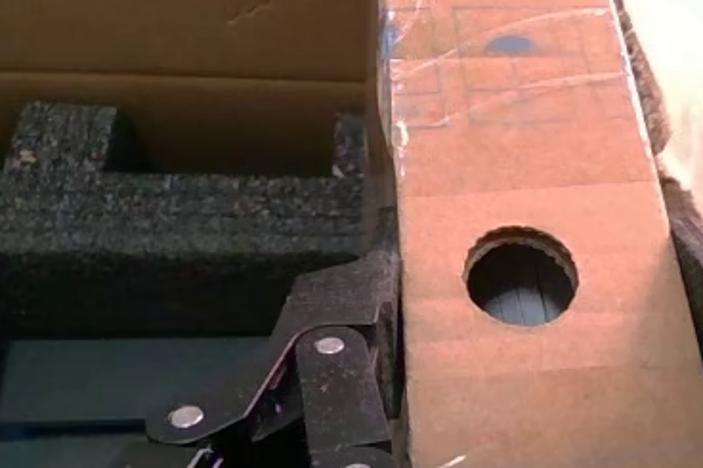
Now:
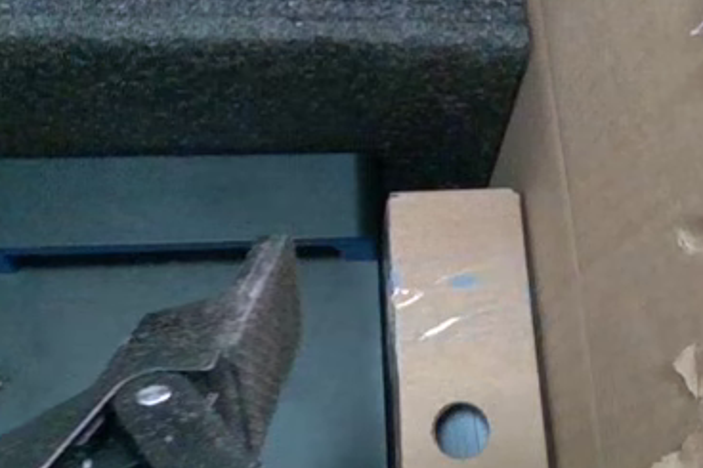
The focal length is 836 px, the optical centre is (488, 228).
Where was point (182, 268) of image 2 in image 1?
hidden
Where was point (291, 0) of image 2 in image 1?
[288, 218]
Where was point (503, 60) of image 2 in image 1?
hidden
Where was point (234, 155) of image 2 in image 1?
[230, 337]
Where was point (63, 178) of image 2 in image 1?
[79, 358]
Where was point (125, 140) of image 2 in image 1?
[136, 326]
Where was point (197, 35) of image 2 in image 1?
[209, 249]
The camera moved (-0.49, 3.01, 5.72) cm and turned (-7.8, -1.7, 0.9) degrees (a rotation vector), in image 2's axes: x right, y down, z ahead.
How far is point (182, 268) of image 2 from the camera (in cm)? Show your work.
Same point in image 1: hidden, so can't triangulate
Depth ≈ 34.2 cm
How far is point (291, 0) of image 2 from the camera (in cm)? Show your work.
Same point in image 1: (288, 218)
Lens distortion: small
Without the rotation = (288, 218) rotated by (7.8, 1.7, -0.9) degrees = (311, 107)
Parallax in y = 107 - 0 = 107 px
Pixels from centre = 107 - 228 = -121 px
Depth = (focal length * move down - pixels from centre * move ahead) / parallax = (836 * 3.01 - (-121) * 5.72) / 107 = (2516.36 - (-692.12)) / 107 = 3208.48 / 107 = 30.0 cm
